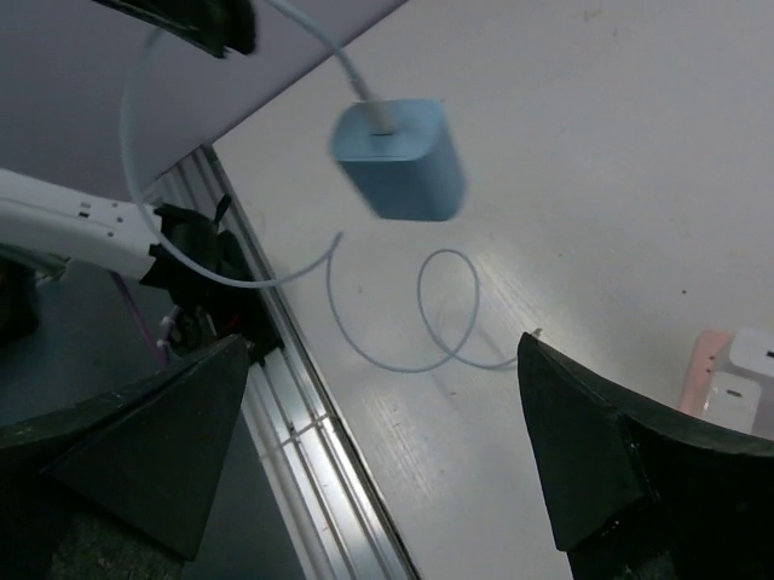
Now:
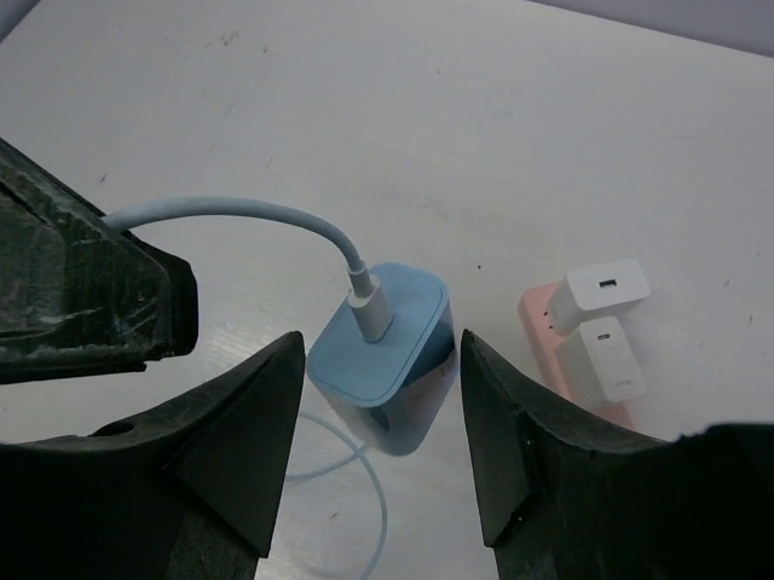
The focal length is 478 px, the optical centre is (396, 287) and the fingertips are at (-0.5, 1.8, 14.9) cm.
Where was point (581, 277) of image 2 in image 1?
[749, 337]
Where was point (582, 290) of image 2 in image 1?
[743, 348]
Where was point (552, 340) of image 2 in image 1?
[700, 379]
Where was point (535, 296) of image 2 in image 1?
[709, 339]
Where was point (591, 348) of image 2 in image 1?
[713, 397]
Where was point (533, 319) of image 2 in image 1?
[696, 357]
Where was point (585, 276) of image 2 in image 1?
[755, 338]
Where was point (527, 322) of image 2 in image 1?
[692, 357]
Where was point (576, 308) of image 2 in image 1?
[727, 360]
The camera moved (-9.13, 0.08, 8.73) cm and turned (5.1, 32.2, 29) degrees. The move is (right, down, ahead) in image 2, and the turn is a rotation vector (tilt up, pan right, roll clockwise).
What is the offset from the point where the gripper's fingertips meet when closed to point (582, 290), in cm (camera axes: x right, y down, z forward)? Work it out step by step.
In image 1: (743, 348)
Lens distortion: small
Without the rotation = (743, 348) rotated by (-5.1, -32.2, -29) degrees = (435, 292)
Disparity in x = 435 - 582 = -147 px
Pixels from centre = 435 - 396 = 39 px
Depth = (focal length · move right - pixels from centre · move ahead) / disparity = (478 · (-9.13) - 39 · 8.73) / (-147) = (-4364.14 - 340.47) / (-147) = -4704.61 / (-147) = 32.0 cm
Right of the camera = (x - centre x) · depth / focal length = (582 - 396) · 32.0 / 478 = 12.5 cm
Down from the camera = (y - centre y) · depth / focal length = (290 - 287) · 32.0 / 478 = 0.2 cm
From the fingertips = (right, down, depth) - fingertips = (12.5, 0.2, 32.0) - (-0.5, 1.8, 14.9) = (13.0, -1.6, 17.1) cm
Between the fingers? no
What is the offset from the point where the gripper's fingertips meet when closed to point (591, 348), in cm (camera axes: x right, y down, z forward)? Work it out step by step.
In image 1: (713, 397)
Lens distortion: small
Without the rotation = (713, 397) rotated by (-5.1, -32.2, -29) degrees = (438, 338)
Disparity in x = 438 - 591 = -153 px
Pixels from centre = 438 - 396 = 42 px
Depth = (focal length · move right - pixels from centre · move ahead) / disparity = (478 · (-9.13) - 42 · 8.73) / (-153) = (-4364.14 - 366.66) / (-153) = -4730.8 / (-153) = 30.9 cm
Right of the camera = (x - centre x) · depth / focal length = (591 - 396) · 30.9 / 478 = 12.6 cm
Down from the camera = (y - centre y) · depth / focal length = (348 - 287) · 30.9 / 478 = 3.9 cm
From the fingertips = (right, down, depth) - fingertips = (12.6, 3.9, 30.9) - (-0.5, 1.8, 14.9) = (13.1, 2.1, 16.0) cm
Between the fingers? no
